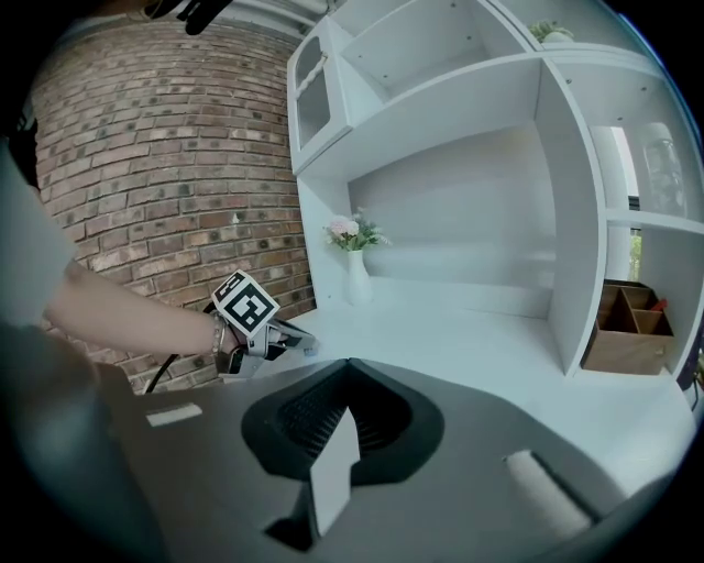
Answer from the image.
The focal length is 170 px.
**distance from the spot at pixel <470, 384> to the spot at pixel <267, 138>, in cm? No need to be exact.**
The distance is about 100 cm.

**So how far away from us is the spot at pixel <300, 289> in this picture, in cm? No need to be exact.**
About 72 cm.

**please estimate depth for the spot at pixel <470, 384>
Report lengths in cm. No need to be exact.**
Somewhere near 20 cm.

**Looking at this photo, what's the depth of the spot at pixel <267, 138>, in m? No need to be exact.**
Close to 0.53 m.

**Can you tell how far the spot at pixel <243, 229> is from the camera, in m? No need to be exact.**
0.53 m from the camera.

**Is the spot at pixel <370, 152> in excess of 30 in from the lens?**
no

